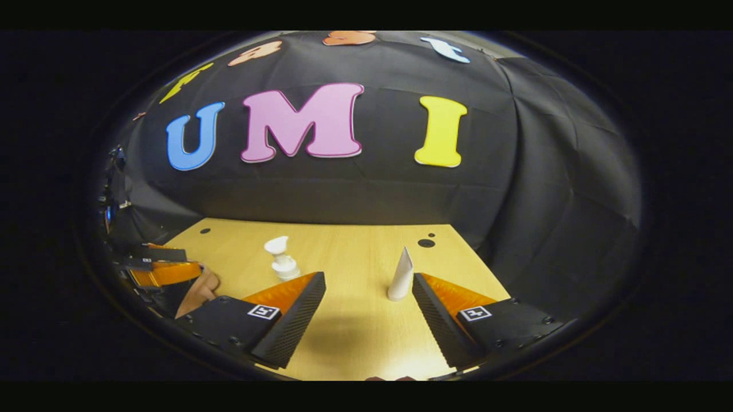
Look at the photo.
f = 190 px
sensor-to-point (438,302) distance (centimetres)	10
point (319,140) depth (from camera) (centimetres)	45
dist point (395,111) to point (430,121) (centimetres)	11
